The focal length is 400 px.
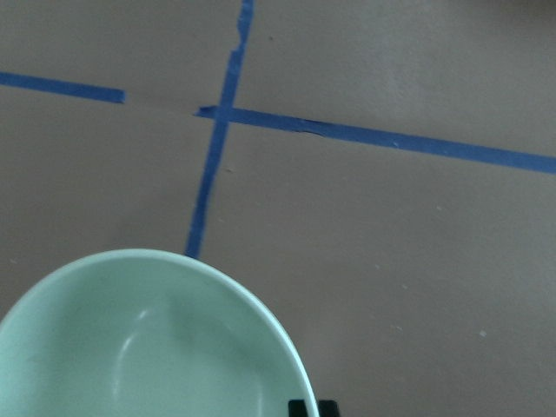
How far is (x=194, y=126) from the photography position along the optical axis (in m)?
0.268

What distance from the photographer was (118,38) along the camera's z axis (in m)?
0.286

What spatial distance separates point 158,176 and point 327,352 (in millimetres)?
153

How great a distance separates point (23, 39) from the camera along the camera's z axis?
0.295 metres

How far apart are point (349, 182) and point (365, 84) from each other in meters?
0.065

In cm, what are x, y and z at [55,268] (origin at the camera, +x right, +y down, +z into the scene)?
(-14.6, 4.0, 26.1)

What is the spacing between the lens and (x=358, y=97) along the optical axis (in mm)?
258

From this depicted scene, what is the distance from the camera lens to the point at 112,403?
0.649 feet

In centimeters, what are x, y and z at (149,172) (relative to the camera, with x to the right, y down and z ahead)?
(-8.5, -2.3, 26.6)

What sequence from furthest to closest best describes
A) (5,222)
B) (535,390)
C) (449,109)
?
(5,222) > (449,109) > (535,390)

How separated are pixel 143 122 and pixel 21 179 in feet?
0.307

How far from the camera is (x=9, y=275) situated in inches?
10.38

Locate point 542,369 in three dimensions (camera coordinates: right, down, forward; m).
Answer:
(0.145, 0.090, 0.220)

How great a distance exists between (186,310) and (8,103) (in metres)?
0.212

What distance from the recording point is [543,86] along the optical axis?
247 mm

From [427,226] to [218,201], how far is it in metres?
0.130

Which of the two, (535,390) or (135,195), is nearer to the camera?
(535,390)

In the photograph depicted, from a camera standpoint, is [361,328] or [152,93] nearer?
[361,328]

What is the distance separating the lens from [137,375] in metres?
0.202

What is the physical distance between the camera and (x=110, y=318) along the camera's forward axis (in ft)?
0.637

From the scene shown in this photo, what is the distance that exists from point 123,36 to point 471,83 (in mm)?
237

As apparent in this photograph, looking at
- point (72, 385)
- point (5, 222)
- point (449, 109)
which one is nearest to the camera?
point (72, 385)

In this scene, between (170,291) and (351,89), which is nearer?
(170,291)
